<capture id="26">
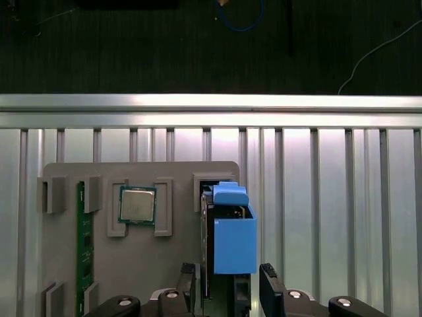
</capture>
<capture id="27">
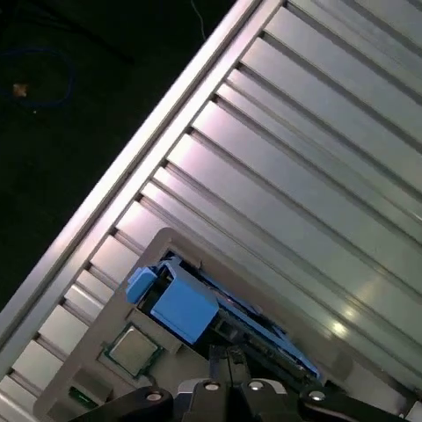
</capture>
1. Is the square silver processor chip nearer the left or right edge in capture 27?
left
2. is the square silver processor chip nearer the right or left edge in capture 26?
left
